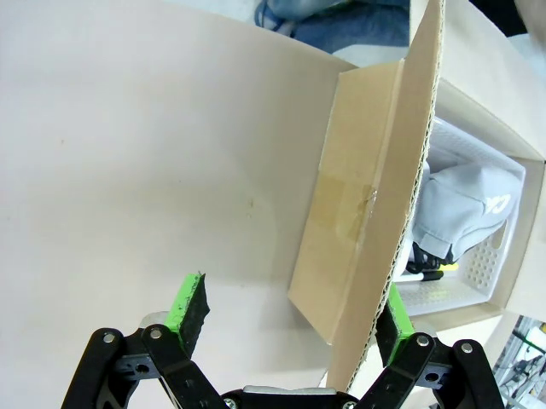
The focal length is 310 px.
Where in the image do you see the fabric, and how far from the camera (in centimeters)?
[464, 204], 30.1 centimeters

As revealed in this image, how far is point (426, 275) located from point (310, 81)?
0.321 m

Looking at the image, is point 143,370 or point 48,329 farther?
point 48,329

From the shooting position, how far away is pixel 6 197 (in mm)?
217

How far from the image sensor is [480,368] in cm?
7.6

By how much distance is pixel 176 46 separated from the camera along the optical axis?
0.805 feet

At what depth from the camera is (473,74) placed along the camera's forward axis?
23.7 centimetres

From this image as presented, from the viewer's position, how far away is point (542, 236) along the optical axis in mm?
345

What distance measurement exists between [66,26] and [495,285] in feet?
2.125

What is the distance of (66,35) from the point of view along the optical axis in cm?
20.5

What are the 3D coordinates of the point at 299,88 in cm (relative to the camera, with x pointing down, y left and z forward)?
(-12.2, -2.6, 29.4)

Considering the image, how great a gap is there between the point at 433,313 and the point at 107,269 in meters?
0.402

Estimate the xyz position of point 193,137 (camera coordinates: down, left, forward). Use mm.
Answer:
(-66, 73, 272)

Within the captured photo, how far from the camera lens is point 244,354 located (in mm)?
347

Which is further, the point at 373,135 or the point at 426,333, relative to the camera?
the point at 373,135

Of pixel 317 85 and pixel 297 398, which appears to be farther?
pixel 317 85

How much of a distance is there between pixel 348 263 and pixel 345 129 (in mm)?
125

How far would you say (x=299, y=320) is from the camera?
363mm
